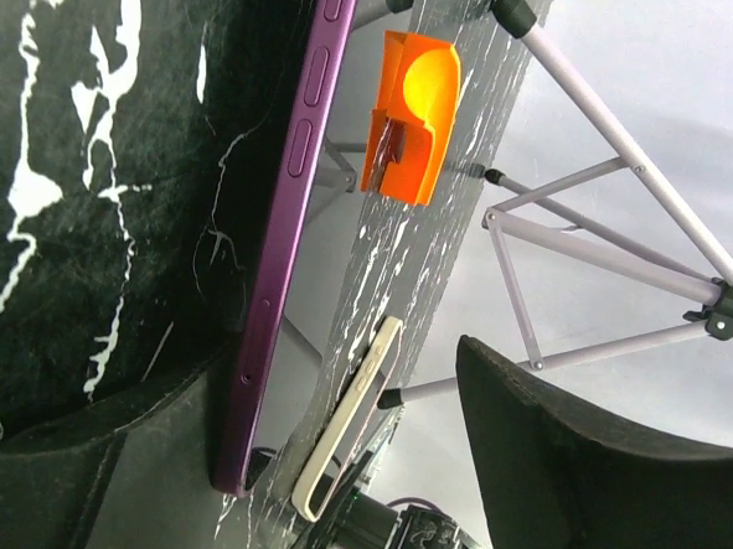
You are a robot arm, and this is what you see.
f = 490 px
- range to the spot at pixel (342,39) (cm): 9.7
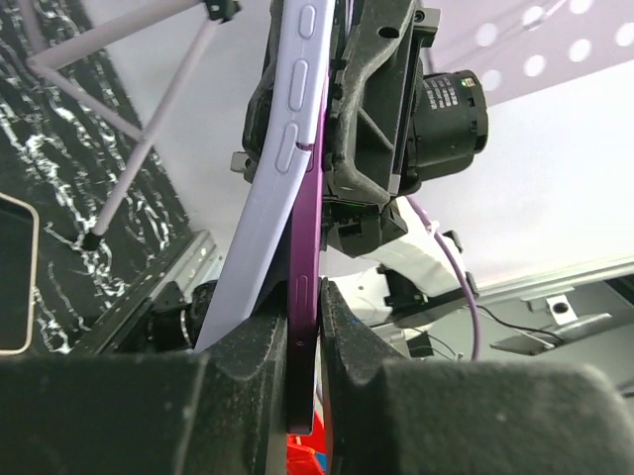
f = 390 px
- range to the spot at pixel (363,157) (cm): 15.3
